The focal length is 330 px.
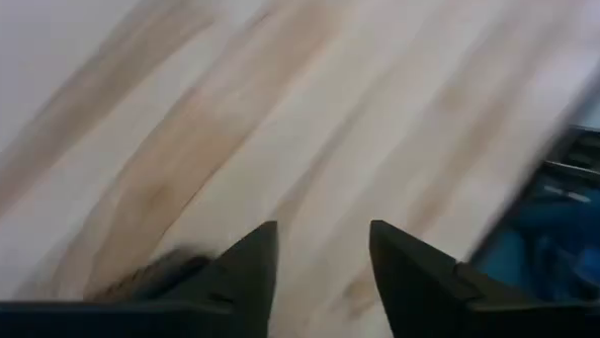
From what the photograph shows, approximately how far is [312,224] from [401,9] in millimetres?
161

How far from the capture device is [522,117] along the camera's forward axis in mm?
302

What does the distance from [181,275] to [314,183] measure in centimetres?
10.3

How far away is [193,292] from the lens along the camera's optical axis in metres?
0.060

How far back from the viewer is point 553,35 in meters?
0.298

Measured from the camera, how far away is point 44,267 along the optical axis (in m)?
0.169

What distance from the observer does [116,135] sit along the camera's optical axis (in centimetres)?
17.2

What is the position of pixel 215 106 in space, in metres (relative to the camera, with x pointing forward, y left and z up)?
(0.190, 0.049, 0.036)

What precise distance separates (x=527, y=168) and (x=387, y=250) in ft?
0.980

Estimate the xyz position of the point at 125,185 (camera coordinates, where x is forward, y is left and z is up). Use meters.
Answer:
(0.179, 0.096, -0.009)

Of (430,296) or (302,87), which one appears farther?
(302,87)

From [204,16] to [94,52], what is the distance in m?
0.059

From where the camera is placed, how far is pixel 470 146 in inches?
11.08

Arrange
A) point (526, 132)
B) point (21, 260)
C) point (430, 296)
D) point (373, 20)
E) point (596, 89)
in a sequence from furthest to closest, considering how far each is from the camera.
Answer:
point (596, 89)
point (526, 132)
point (373, 20)
point (21, 260)
point (430, 296)

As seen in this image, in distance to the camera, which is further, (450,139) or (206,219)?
(450,139)

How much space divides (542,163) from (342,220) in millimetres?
211

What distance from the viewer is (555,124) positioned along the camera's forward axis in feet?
1.059

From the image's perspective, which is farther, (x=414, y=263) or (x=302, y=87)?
(x=302, y=87)

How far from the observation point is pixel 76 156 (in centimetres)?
16.7

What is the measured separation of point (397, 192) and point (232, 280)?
21.3cm

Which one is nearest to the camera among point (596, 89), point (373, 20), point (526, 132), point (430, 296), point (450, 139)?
point (430, 296)

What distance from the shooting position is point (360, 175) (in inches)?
9.47

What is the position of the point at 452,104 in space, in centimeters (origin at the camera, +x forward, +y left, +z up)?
(26.4, -12.2, 5.1)
